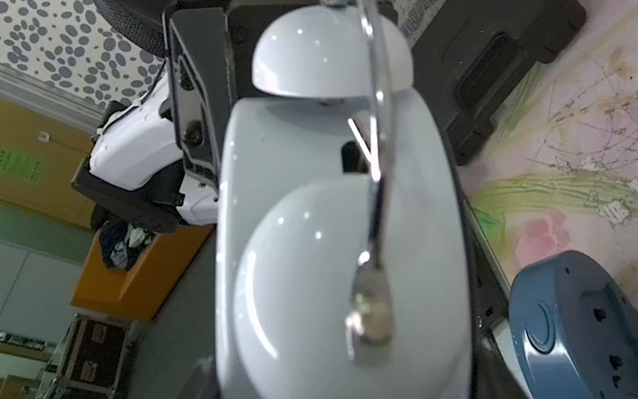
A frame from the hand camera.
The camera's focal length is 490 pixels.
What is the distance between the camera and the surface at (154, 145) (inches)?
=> About 16.5 inches.
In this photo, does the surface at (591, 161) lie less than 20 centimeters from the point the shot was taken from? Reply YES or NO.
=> NO
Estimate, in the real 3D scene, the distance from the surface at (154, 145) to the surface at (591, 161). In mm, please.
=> They're about 408 millimeters apart.
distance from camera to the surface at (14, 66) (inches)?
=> 27.9 inches or so.
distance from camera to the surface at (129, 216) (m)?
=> Depth: 0.532 meters.
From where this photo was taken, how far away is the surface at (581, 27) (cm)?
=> About 50.9 centimeters.
